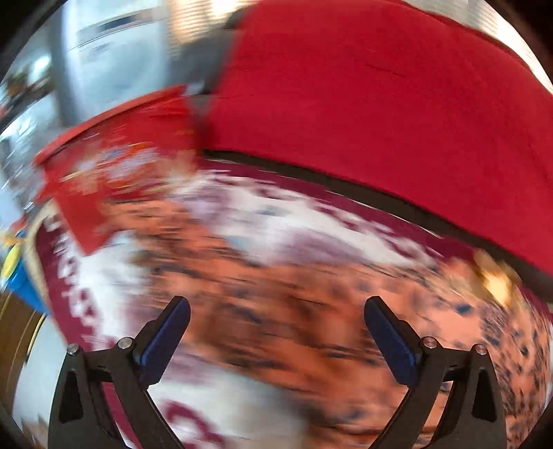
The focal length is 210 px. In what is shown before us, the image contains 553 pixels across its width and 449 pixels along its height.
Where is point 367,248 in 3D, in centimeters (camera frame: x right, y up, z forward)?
(13.1, -1.6, 28.5)

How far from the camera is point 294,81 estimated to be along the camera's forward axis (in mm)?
379

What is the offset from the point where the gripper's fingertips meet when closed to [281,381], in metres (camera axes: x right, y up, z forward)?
(0.006, -0.106, 0.043)

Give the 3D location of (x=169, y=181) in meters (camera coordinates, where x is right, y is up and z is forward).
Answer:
(-0.189, 0.099, 0.336)

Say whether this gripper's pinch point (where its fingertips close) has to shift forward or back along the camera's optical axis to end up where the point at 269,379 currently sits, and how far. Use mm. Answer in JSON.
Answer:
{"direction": "forward", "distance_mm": 44}

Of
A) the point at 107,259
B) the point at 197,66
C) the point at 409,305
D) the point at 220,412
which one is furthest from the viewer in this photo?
the point at 197,66

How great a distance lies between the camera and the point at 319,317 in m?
0.219

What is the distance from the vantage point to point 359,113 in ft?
1.128

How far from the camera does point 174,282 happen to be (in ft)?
0.801

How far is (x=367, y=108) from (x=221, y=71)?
44.3 cm

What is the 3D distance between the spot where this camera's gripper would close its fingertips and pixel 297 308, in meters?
0.108

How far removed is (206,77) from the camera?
52.5cm

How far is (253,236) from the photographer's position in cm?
29.5

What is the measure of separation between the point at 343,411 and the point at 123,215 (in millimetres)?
402

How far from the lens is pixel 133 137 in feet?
0.797

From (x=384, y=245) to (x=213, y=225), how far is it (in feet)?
0.861

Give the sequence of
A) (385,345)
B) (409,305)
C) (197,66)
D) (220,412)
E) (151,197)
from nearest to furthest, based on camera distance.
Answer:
(385,345), (220,412), (409,305), (151,197), (197,66)

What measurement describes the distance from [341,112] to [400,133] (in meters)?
0.125

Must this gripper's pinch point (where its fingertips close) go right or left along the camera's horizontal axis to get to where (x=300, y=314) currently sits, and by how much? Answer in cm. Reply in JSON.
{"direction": "right", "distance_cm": 2.7}

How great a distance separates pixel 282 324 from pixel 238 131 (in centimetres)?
43.0

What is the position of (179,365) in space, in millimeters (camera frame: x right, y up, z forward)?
(-102, -136, 177)

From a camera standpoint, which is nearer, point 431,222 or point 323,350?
point 323,350

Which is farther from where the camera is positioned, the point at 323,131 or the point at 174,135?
the point at 323,131

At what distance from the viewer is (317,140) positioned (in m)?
0.390

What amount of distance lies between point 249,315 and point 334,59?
51.0cm

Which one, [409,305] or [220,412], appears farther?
[409,305]

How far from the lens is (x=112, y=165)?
233 millimetres
